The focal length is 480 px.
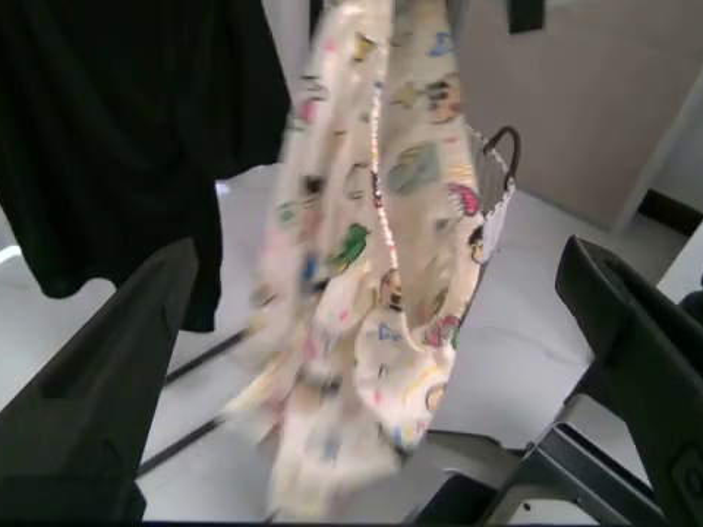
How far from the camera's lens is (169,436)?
960 mm

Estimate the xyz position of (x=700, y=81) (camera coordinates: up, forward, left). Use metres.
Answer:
(0.487, 1.288, -0.932)

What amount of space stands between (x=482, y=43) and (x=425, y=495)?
4.960ft

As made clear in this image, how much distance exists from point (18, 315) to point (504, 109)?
1.619 metres

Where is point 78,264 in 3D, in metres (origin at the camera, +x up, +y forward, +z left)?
(-0.001, 0.711, 0.415)

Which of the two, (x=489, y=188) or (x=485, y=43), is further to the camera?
(x=485, y=43)

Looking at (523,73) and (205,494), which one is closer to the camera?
(205,494)

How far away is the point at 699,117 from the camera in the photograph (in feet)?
4.480

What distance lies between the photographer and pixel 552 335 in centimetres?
125.0

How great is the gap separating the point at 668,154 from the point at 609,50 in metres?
0.351

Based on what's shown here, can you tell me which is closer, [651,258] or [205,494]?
[205,494]

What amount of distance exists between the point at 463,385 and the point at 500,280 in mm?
392

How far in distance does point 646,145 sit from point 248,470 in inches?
55.81

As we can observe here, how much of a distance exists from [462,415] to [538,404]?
0.612 ft

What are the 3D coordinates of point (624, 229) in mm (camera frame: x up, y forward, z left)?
(114, 1598, -905)

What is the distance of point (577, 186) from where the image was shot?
162.2 centimetres

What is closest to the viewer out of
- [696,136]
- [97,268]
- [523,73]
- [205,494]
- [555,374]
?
[97,268]

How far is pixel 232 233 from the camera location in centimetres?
142.1

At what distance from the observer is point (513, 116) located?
1681mm

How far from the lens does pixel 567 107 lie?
155.1 cm

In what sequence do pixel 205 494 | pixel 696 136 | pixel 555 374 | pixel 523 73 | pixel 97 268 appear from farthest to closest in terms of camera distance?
pixel 523 73 > pixel 696 136 > pixel 555 374 > pixel 205 494 > pixel 97 268

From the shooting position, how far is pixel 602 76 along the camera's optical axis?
1.449 metres

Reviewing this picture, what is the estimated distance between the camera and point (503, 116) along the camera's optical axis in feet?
5.613
